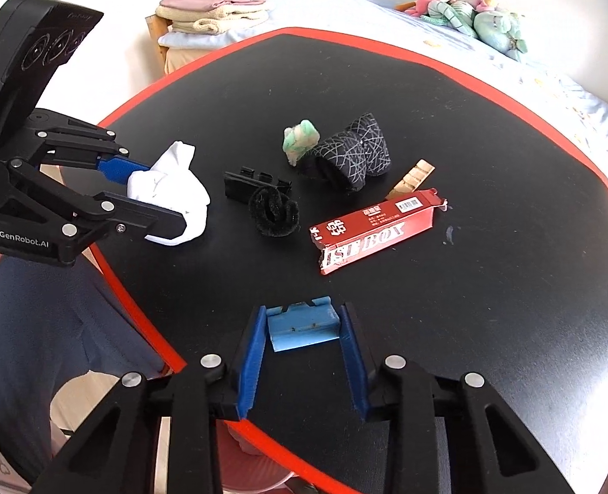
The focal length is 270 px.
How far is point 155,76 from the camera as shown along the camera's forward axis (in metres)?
1.107

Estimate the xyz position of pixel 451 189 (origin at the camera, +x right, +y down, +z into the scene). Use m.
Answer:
(0.112, -0.043, 0.178)

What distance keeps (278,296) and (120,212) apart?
9.3 centimetres

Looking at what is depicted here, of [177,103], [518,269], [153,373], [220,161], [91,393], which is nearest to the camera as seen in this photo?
[518,269]

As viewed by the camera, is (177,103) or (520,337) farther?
(177,103)

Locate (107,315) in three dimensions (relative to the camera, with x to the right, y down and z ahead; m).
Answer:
(-0.209, 0.074, 0.223)

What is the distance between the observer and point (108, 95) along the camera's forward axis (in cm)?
96.3

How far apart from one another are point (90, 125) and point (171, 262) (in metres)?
0.120

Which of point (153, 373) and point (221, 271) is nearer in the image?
point (221, 271)

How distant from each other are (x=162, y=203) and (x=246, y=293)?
0.068m

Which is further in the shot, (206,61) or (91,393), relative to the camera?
(91,393)

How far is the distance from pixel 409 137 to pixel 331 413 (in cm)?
21.8

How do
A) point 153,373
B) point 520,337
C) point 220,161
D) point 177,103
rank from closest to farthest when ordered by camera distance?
1. point 520,337
2. point 220,161
3. point 177,103
4. point 153,373

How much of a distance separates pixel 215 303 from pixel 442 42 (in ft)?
3.236

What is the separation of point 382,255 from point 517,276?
10.3cm

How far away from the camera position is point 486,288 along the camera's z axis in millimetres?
138

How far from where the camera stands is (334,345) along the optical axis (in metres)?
0.128

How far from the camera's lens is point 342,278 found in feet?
0.480

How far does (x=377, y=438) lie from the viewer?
4.01 inches

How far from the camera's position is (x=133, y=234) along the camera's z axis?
11.7 cm

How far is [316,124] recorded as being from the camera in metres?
0.219

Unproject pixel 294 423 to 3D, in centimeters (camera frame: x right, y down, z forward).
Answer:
(-0.4, 8.4, 10.8)

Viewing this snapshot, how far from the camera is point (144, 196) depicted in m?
0.125
